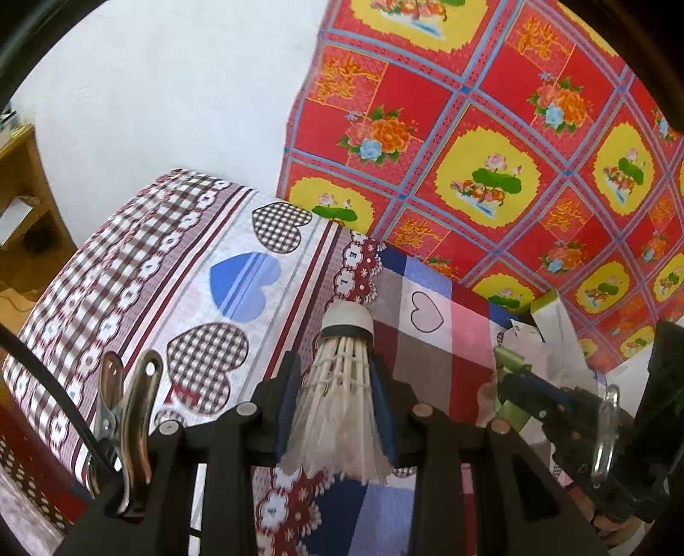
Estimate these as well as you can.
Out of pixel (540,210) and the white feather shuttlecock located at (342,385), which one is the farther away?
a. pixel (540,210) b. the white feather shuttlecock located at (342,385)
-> a
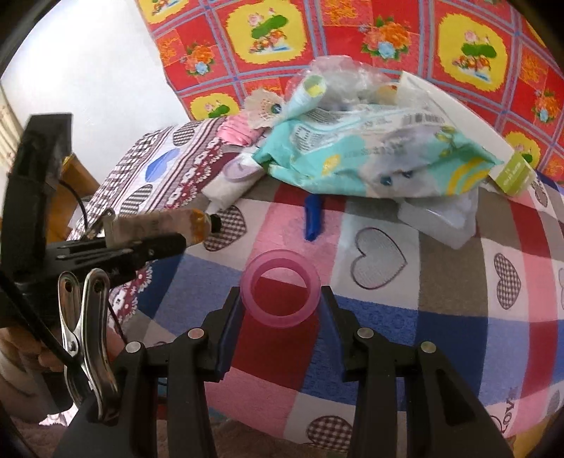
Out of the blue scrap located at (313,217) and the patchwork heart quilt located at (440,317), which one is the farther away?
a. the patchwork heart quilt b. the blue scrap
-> b
